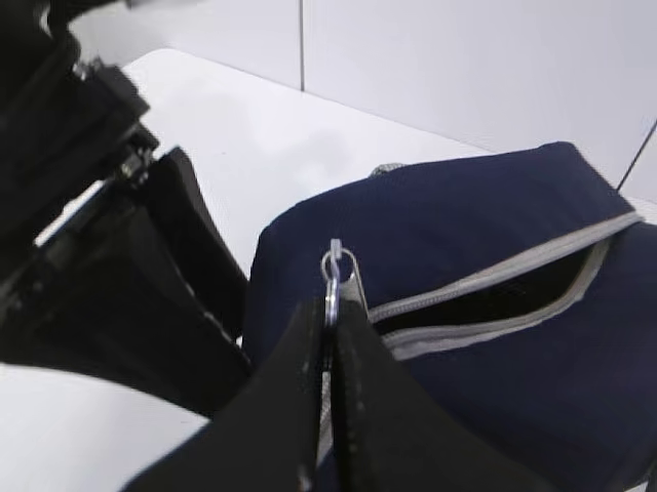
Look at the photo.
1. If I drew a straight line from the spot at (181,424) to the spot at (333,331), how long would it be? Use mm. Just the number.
304
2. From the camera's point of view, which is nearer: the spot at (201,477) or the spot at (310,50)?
spot at (201,477)
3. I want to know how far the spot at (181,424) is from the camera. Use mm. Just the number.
361
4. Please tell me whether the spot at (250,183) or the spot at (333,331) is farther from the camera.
spot at (250,183)
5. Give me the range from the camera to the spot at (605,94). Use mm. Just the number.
485
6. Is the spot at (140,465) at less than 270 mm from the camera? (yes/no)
No.
